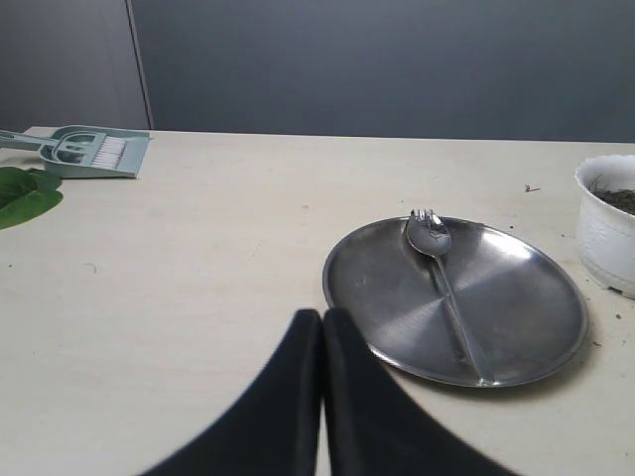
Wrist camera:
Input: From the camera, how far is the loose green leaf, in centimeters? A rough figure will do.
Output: 52
